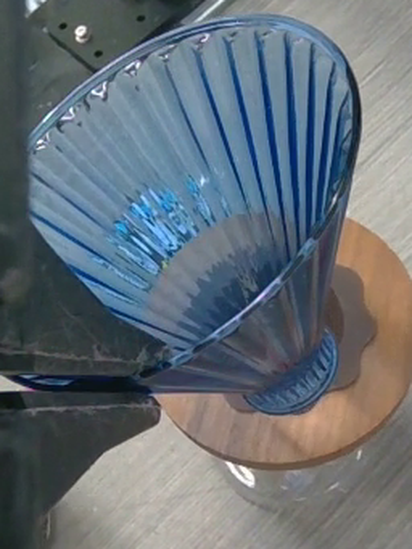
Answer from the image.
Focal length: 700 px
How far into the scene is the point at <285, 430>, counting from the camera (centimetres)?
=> Close to 22.8 cm.
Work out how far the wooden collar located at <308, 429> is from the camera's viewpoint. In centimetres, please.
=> It's roughly 22.7 cm from the lens.
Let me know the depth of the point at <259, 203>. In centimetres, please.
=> Close to 18.3 cm.
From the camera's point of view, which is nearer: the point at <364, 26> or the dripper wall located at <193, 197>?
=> Should be the dripper wall located at <193, 197>.
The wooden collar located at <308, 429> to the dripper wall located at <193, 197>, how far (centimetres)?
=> It comes to 8.8 cm.
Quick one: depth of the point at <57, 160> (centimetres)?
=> Approximately 18.0 cm.
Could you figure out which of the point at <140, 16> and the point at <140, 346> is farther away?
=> That's the point at <140, 16>.
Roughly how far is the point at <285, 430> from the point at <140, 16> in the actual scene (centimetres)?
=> 38.4 cm or so.
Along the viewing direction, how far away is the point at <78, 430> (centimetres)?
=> Approximately 9.2 cm.
